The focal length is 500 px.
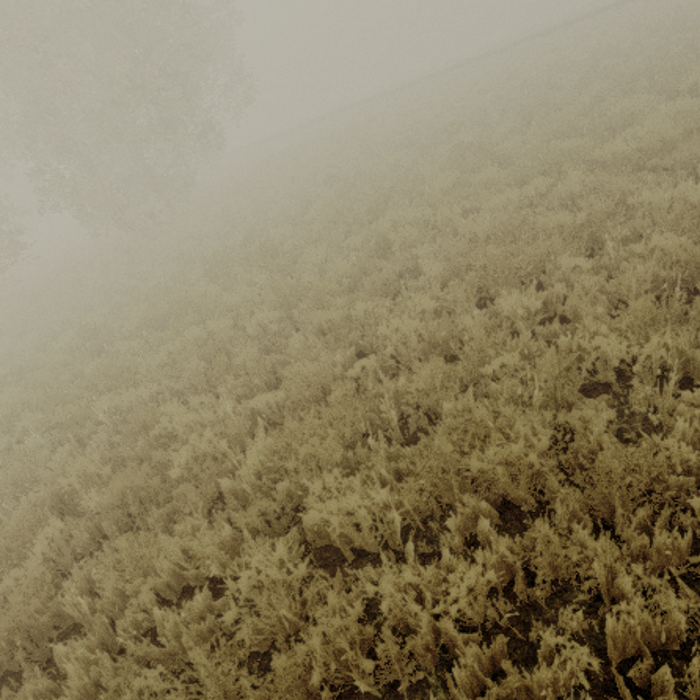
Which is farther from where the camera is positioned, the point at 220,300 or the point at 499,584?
the point at 220,300

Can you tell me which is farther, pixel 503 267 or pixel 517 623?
pixel 503 267

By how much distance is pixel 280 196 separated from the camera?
18.5 m

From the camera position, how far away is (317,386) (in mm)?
5897

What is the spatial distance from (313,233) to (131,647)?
9.70 m

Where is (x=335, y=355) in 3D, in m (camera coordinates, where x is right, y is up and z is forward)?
(-0.21, -0.08, 6.55)

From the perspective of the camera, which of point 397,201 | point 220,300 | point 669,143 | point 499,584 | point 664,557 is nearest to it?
point 664,557

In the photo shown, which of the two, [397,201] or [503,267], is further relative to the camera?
[397,201]

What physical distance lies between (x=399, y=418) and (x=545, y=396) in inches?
62.7

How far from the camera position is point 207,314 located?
32.5 feet

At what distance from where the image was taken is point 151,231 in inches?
874

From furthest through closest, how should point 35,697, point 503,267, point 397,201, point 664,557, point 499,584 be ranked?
1. point 397,201
2. point 503,267
3. point 35,697
4. point 499,584
5. point 664,557

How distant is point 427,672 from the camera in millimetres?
3219

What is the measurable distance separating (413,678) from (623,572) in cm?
142

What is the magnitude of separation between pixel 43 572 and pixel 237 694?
270 cm

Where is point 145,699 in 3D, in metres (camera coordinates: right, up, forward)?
(-1.42, -2.42, 3.34)

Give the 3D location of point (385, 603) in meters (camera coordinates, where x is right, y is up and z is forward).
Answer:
(0.21, -1.58, 3.12)

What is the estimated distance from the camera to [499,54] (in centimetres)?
3143

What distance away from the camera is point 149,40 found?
69.3ft

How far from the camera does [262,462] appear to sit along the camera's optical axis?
16.8 feet

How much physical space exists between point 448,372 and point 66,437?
592 cm

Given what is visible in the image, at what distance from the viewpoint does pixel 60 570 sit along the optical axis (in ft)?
17.3

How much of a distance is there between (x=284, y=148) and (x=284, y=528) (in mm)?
31404
